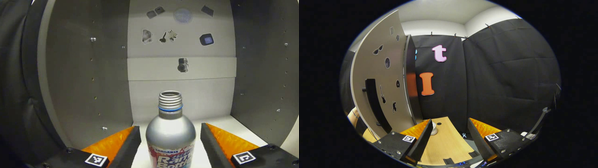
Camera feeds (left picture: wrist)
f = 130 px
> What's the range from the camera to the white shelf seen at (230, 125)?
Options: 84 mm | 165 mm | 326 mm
326 mm
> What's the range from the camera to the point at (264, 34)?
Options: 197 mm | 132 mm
197 mm
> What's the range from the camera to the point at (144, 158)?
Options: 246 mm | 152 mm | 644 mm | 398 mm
246 mm
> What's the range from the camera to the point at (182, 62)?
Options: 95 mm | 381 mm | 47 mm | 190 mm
381 mm
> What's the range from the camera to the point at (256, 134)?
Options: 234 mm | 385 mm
234 mm
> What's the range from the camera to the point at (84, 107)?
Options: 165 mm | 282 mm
165 mm
